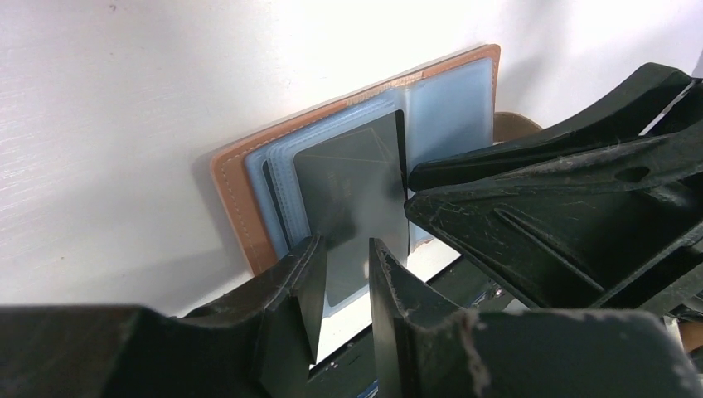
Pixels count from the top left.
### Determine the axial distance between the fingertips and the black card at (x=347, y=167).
The black card at (x=347, y=167) lies ahead of the gripper tips, along the gripper axis, by 2.5 centimeters.

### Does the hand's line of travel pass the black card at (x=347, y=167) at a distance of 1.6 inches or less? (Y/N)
Y

